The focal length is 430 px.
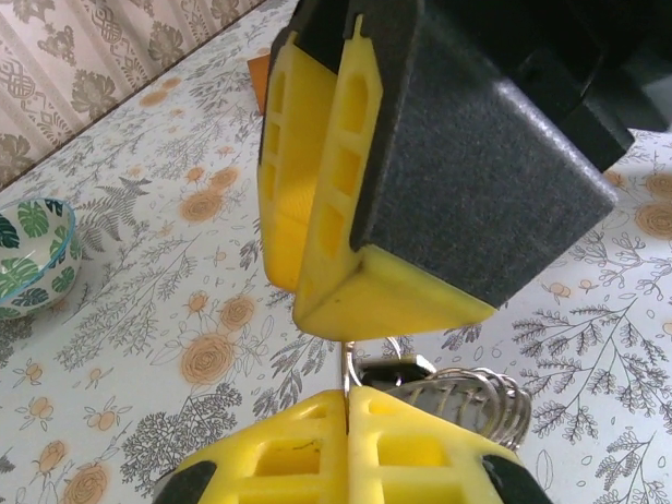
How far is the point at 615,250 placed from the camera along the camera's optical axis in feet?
1.014

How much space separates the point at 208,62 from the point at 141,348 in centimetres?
47.9

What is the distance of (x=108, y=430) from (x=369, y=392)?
0.277 metres

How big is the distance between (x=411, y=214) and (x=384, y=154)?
10 mm

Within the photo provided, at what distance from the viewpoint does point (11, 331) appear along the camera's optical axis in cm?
36.4

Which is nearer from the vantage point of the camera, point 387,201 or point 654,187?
point 387,201

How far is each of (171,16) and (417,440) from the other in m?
0.739

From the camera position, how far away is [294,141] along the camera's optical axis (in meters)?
0.108

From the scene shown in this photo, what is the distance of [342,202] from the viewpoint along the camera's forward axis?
0.077m

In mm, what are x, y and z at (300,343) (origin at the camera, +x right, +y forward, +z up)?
(-26, 307, -66)

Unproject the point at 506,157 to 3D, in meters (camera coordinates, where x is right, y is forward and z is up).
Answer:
(0.027, 0.067, 0.015)

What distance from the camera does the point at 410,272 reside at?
7.0 cm

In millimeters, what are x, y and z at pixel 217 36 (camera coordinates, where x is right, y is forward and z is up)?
(-195, 698, 354)

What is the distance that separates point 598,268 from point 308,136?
0.278 meters

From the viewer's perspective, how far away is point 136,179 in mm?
476

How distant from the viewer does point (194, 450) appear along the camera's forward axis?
27.1 centimetres

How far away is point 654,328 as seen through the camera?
26.8cm

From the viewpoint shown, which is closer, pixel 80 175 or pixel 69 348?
pixel 69 348

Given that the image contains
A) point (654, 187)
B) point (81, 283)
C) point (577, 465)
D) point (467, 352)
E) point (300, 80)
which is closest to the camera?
point (300, 80)

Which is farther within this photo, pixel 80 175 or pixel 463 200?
pixel 80 175

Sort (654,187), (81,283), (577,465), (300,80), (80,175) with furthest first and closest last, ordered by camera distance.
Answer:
(80,175) > (81,283) > (654,187) > (577,465) > (300,80)

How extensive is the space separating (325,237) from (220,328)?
26.7cm

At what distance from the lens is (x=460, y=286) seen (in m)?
0.075
